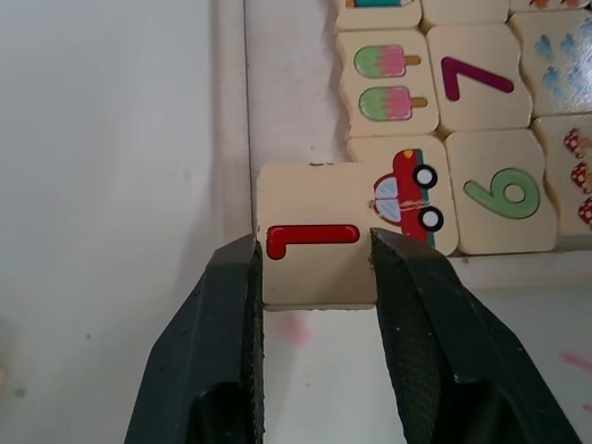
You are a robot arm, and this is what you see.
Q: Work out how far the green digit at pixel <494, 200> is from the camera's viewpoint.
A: around 0.12m
